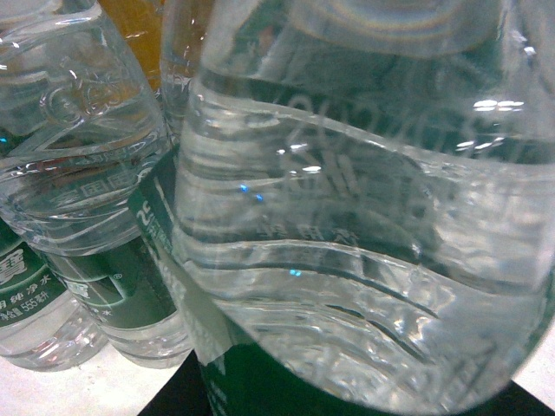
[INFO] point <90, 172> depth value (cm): 12
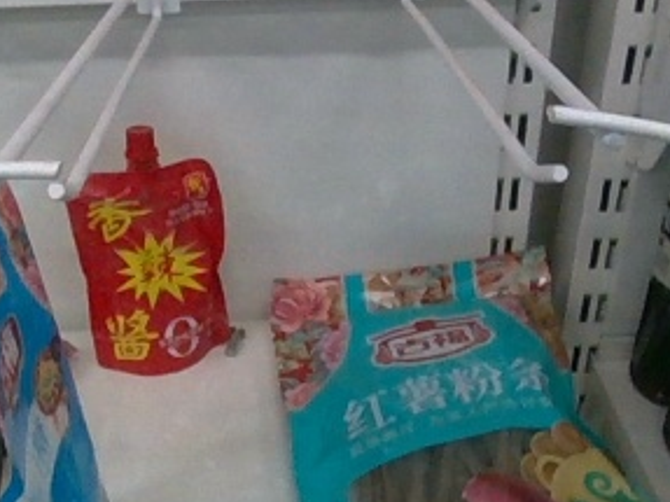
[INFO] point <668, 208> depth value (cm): 65
